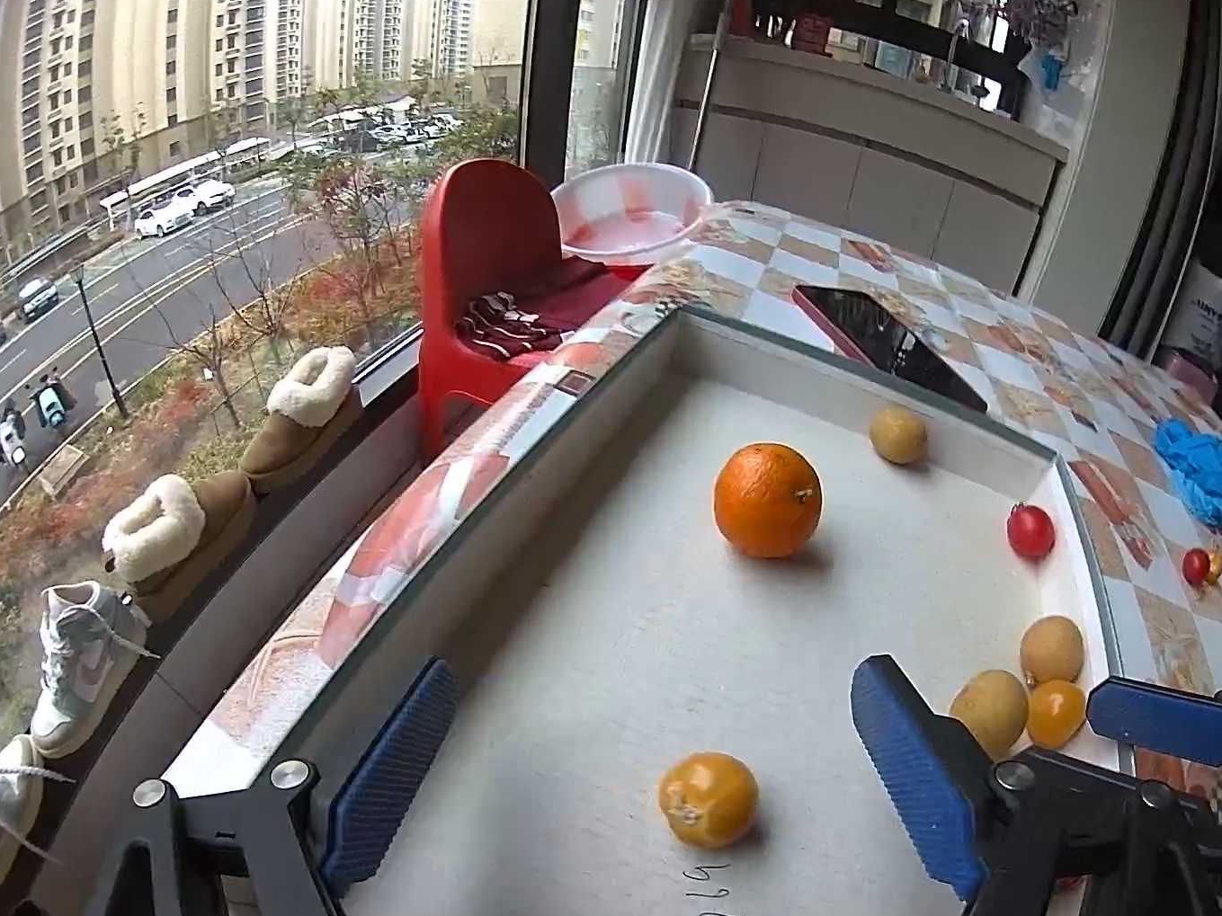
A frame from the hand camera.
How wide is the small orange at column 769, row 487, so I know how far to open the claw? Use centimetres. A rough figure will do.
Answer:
About 4cm.
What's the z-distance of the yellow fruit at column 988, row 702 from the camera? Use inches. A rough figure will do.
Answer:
About 5in.
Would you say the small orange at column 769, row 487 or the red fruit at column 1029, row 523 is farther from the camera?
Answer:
The red fruit.
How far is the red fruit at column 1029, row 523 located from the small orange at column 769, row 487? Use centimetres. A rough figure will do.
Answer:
About 14cm.
